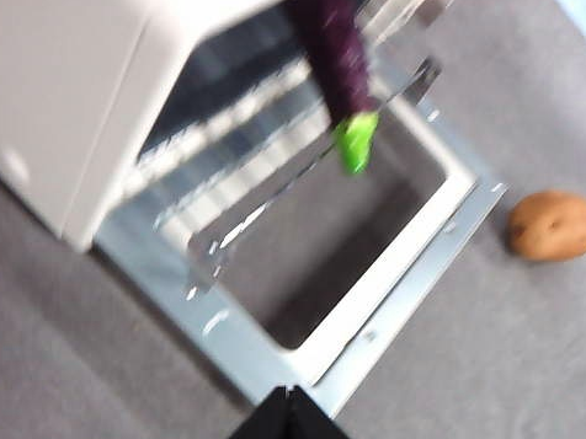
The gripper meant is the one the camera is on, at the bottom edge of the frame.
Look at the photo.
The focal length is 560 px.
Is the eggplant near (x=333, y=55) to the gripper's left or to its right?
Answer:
Right, that's it.
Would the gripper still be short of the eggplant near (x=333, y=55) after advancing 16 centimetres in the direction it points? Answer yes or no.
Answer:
Yes.
